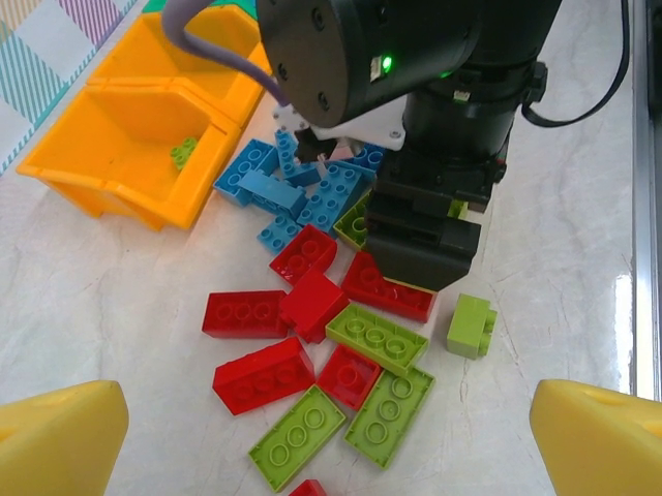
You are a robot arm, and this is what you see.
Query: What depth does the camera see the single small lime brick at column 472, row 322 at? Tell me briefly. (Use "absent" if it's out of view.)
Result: Somewhere near 9.8 inches.
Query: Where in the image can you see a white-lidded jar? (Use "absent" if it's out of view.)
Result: absent
